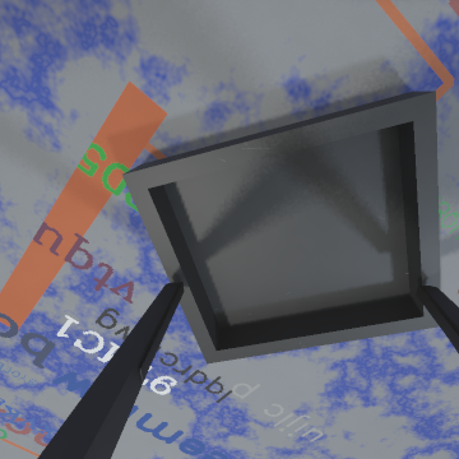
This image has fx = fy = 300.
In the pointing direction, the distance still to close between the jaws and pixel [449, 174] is 1.6cm.
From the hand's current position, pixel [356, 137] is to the right.
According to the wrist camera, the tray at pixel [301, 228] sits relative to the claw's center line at 1.7cm up.
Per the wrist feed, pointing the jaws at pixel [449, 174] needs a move up.
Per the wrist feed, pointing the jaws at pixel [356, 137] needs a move up.
